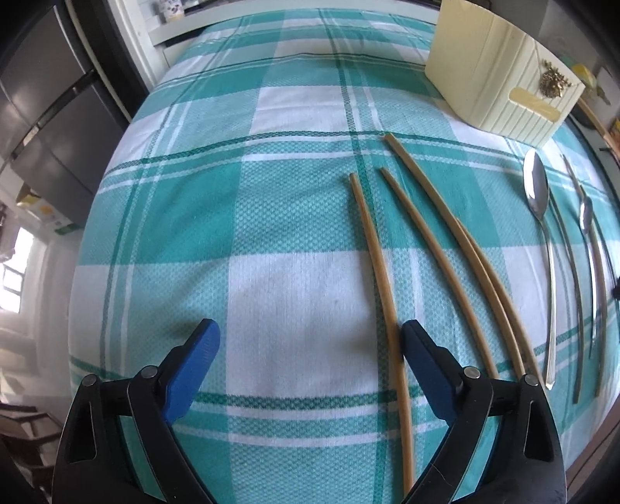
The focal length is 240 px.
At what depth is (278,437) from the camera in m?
0.094

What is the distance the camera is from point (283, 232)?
0.436 ft

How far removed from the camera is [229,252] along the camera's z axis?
13.0 cm

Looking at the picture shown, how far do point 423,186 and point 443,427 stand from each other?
0.486 feet

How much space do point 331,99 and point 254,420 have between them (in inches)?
9.46

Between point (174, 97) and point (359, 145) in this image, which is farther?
point (174, 97)

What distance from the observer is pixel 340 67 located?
20.2 cm

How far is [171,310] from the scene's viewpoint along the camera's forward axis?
119 mm

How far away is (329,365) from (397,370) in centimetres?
3.4

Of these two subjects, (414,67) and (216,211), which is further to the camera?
(414,67)

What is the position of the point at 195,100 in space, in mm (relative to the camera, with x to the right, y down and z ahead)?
(-118, -164, 190)

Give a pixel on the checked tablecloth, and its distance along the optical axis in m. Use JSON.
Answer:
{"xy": [240, 217], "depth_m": 0.138}

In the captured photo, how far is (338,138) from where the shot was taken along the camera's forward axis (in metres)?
0.159

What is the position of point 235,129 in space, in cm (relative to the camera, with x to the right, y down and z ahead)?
(-5.9, -10.3, 16.8)

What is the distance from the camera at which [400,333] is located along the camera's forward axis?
109 millimetres

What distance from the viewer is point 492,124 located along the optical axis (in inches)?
6.11

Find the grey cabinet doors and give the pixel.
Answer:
(50, 116)

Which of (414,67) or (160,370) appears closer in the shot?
(160,370)

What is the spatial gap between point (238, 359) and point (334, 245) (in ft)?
0.258
